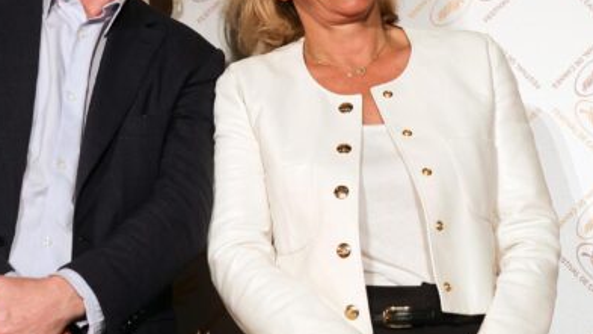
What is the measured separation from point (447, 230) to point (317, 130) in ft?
1.15

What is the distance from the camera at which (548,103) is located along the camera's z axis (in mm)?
2979

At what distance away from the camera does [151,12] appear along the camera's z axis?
8.45ft

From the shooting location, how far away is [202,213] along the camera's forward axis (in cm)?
233

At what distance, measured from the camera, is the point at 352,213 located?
7.37 feet

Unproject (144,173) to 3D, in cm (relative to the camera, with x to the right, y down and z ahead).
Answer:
(-32, 1, 235)

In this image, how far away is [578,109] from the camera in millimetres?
2968

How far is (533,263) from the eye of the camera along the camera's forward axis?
7.42 ft

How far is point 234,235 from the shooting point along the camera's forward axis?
2310mm

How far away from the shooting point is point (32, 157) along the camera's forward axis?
229 centimetres

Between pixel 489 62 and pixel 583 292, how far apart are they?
2.55ft

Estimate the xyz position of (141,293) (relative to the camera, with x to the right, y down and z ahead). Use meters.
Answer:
(-0.30, 0.24, 2.17)

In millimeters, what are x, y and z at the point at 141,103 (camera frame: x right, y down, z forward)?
(-333, -136, 2398)

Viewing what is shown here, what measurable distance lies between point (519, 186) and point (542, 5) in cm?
82

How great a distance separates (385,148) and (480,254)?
0.30 m

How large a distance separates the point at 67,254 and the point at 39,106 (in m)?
0.32

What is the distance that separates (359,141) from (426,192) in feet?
0.58

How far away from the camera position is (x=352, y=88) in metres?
2.47
